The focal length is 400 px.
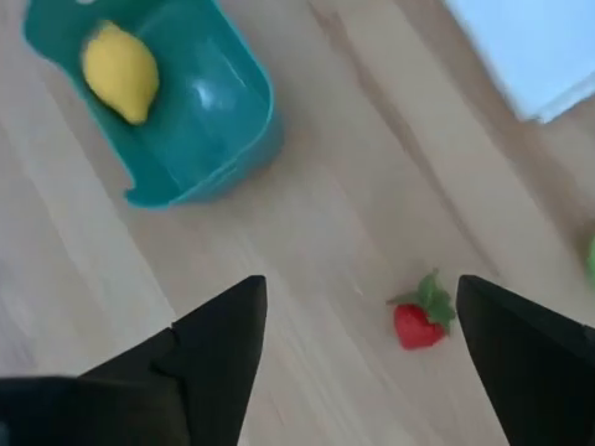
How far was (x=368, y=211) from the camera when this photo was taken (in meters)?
0.25

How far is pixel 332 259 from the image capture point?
0.820 ft

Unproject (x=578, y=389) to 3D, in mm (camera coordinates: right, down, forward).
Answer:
(45, 27, 60)

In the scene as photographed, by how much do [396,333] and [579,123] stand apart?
6.47 inches

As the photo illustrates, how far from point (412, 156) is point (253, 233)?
0.11 m

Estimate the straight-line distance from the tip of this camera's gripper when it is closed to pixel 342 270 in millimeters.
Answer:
141

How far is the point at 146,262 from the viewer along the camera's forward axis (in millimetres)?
279

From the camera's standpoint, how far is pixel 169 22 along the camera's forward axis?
0.28 meters

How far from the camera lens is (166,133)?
0.28 meters

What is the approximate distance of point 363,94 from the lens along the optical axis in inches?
9.90

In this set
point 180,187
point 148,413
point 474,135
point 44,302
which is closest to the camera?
point 148,413

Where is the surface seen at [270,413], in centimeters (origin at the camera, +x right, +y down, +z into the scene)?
(-1.6, 12.0, 25.3)

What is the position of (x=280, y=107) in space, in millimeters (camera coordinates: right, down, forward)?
(-10, -76, 264)

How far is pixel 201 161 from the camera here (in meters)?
0.27

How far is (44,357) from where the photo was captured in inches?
11.52

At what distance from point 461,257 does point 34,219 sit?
29.6 centimetres

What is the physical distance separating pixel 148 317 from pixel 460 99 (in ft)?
0.81

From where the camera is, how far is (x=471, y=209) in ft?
0.76

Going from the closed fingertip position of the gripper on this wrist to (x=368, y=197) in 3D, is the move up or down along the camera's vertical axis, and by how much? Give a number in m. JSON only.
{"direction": "up", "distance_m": 0.036}

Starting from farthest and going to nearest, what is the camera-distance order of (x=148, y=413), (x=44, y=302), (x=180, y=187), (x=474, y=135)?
(x=44, y=302), (x=180, y=187), (x=474, y=135), (x=148, y=413)

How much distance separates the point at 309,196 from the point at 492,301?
17.8cm

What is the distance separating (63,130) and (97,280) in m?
0.11

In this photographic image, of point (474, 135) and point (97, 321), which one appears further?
point (97, 321)

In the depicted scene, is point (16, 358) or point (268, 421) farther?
point (16, 358)

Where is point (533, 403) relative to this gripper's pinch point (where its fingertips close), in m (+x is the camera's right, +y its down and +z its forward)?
(0.025, 0.014, -0.037)

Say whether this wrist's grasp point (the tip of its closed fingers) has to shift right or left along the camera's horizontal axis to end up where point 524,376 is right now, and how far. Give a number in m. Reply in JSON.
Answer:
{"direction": "right", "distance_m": 0.025}

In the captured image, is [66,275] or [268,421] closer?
[268,421]
